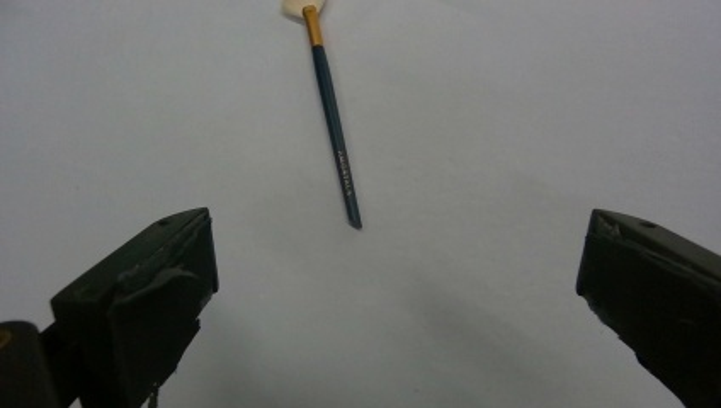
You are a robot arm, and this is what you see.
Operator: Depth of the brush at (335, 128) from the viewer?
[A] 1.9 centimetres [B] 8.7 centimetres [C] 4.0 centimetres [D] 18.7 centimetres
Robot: D
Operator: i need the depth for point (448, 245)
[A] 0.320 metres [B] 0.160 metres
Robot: B
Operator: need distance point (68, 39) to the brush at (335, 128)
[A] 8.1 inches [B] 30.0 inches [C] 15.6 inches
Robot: A
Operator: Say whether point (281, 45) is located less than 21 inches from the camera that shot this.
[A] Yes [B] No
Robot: A
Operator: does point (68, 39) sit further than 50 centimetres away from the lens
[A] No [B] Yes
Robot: A
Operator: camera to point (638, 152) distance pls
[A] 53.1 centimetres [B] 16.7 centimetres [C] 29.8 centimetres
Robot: B
